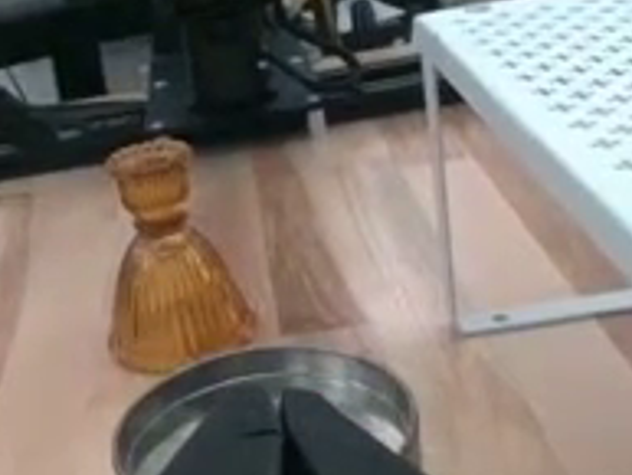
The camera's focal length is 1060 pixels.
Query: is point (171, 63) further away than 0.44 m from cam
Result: yes
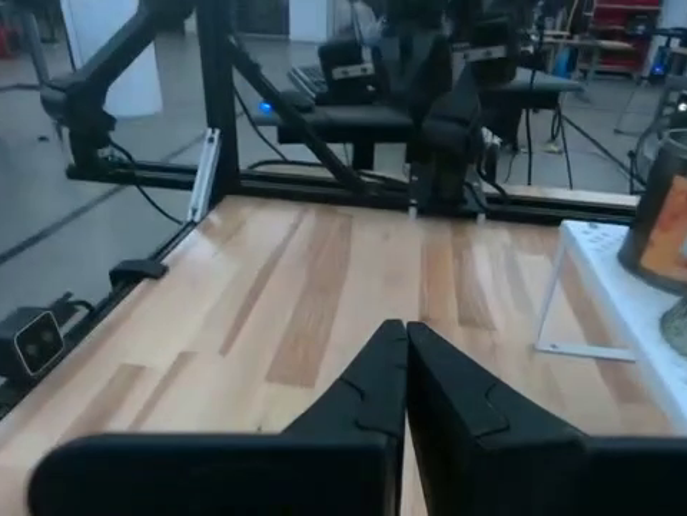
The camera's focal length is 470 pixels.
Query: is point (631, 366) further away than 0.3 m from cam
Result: yes
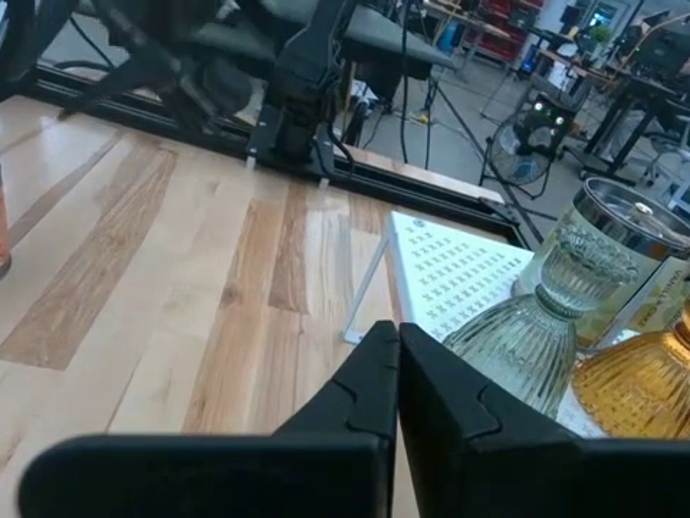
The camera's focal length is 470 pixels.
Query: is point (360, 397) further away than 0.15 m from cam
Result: no
